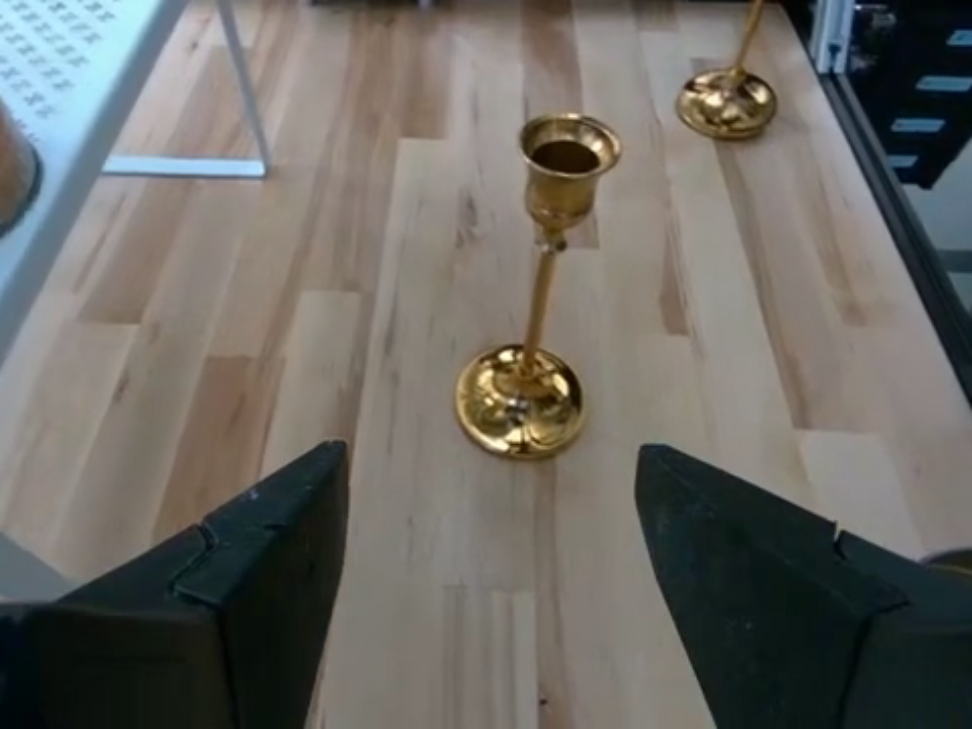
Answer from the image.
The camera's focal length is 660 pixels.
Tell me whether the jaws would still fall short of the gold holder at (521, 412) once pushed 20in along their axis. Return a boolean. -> False
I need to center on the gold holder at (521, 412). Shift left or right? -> Right
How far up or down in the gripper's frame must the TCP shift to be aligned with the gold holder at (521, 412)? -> Down 2.9in
